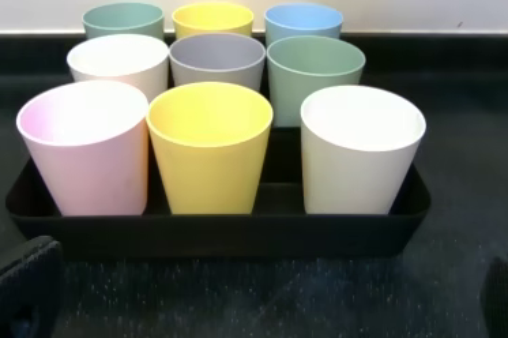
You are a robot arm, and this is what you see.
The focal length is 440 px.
object width the pink cup located at (x=83, y=128): 6.4 cm
the white cup located at (x=364, y=124) physical width: 6.5 cm
width of the yellow cup located at (x=210, y=116): 6.5 cm
